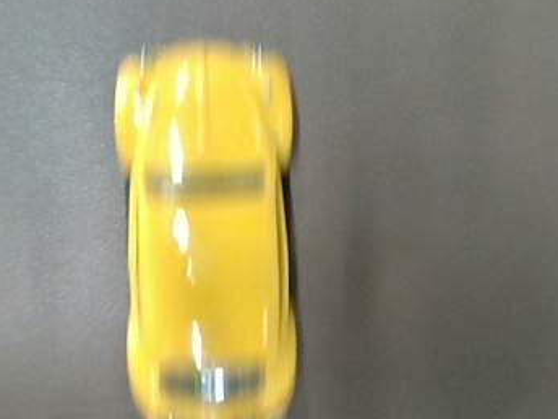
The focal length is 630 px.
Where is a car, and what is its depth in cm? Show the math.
Location: (208, 254)
Opposite edges: (129, 252), (291, 249)
Apparent span = sqrt((291 - 129)^2 + (252 - 249)^2) = 162 px
Physical span ≈ 4.0 cm
Distance = focal length * physical span / apparent span = 630 * 4.0 / 162 = 15.6 cm
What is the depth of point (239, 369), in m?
0.153
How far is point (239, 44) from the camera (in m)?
0.175
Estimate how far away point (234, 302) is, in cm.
15.1
